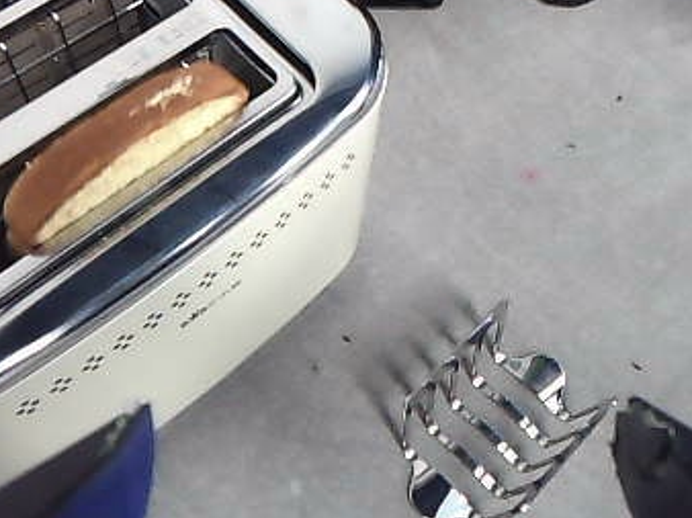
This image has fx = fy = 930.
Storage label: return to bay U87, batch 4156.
Estimate how far from the lens the bread located at [130, 154] is.
Approximately 337 millimetres.

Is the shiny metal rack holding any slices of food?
No, the metal rack is empty.

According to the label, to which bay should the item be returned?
Bay U87

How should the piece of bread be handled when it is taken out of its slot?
Grip it gently by its exposed upper part and lift it straight up, so that it is neither crushed nor torn.

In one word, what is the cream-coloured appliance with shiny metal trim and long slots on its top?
Toaster

